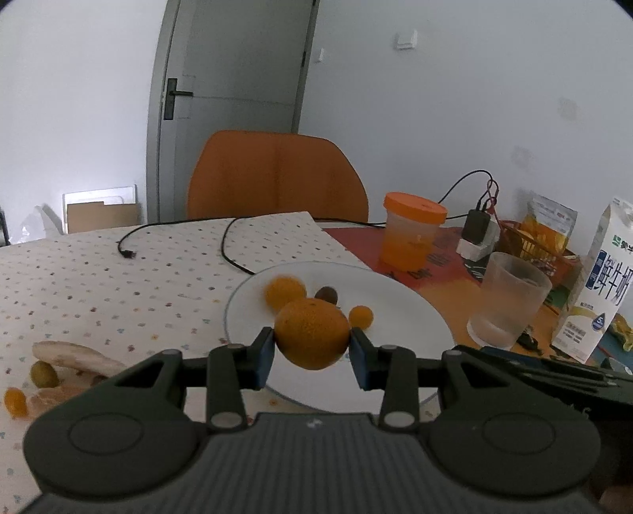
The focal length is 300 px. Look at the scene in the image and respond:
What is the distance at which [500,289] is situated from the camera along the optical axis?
0.894ft

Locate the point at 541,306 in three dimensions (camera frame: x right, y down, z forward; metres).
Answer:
(0.415, 0.077, 0.419)

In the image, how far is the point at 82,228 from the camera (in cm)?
122.7

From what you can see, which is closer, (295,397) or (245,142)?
(295,397)

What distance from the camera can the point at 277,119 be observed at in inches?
62.80

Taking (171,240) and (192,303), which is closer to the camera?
(192,303)

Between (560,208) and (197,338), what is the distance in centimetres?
74.8

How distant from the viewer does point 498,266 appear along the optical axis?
0.274 meters

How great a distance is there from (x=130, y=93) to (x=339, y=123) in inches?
44.17

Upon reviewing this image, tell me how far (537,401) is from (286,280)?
0.247m

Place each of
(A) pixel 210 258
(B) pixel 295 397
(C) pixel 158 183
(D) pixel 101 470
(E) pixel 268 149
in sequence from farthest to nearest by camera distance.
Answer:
(C) pixel 158 183 > (E) pixel 268 149 > (A) pixel 210 258 > (B) pixel 295 397 > (D) pixel 101 470

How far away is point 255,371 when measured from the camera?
0.320 ft

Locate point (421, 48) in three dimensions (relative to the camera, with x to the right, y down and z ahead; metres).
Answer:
(0.382, -0.782, 0.803)

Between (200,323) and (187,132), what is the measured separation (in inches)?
58.07

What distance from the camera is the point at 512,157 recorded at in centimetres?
62.9

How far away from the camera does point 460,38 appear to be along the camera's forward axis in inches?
25.73

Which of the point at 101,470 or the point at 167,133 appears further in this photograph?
the point at 167,133

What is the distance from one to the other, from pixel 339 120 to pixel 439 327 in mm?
1295

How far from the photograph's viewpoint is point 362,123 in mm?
1176

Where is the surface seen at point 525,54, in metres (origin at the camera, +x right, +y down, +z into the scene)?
(0.576, -0.577, 0.492)

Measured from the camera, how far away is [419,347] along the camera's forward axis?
26.0 cm

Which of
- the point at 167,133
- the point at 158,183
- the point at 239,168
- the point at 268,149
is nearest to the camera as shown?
the point at 239,168

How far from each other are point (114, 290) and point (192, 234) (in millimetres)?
182
